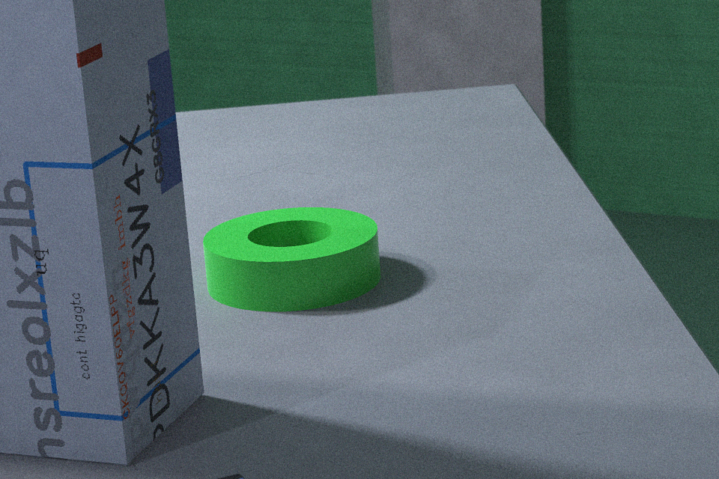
Q: Estimate the camera's range to pixel (120, 269).
A. 0.761 m B. 0.531 m
A: B
Q: Depth to pixel (672, 60), please.
A. 0.841 m B. 1.634 m C. 3.172 m
A: C
Q: Based on this photo, what's the distance between pixel (120, 269) and pixel (466, 65)?
A. 4.883 m B. 1.347 m C. 9.294 m D. 2.565 m
A: D
Q: At what distance from the camera does pixel (534, 153) appear?
A. 0.835 m B. 0.548 m
A: A
Q: Is pixel (460, 52) farther from the camera than pixel (193, 319)?
A. No B. Yes
A: B
